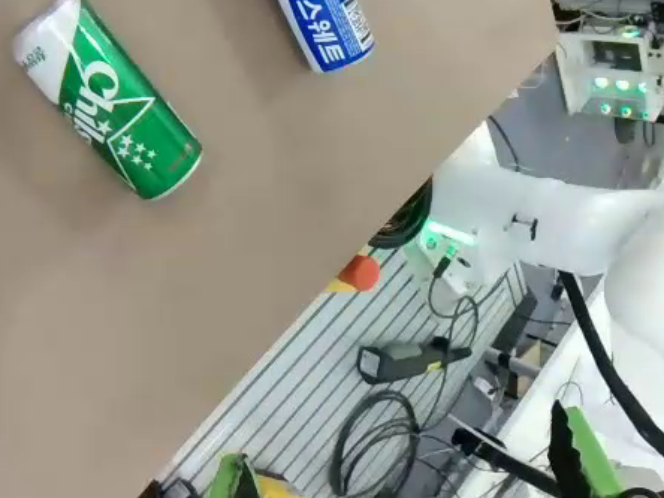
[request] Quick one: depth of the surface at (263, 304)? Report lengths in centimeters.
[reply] 44.1 centimeters
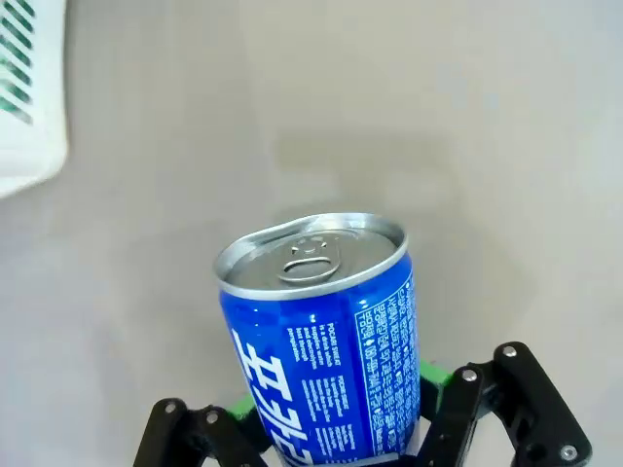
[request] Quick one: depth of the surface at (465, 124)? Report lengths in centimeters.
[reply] 15.2 centimeters
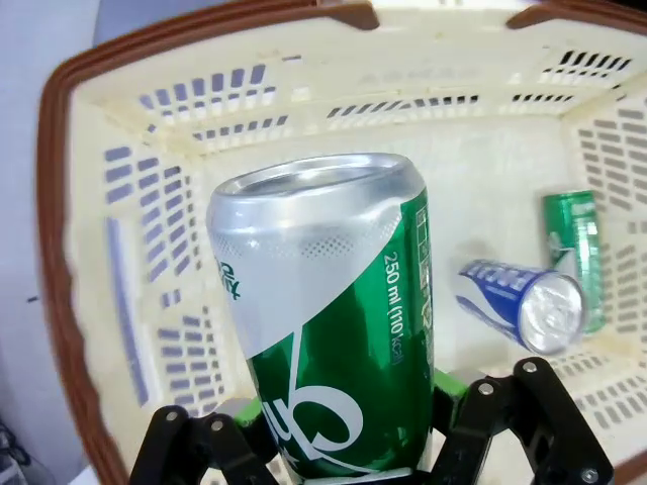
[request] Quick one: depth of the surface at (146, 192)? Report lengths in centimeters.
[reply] 21.6 centimeters
